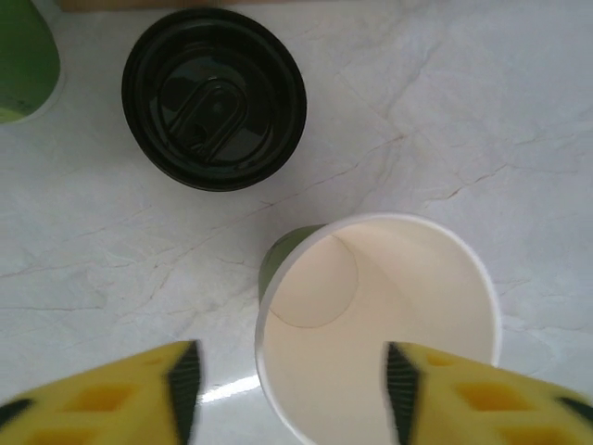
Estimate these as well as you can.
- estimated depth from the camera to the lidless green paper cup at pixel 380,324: 20.7cm
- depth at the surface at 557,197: 26.4cm
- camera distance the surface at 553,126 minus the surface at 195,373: 17.3cm
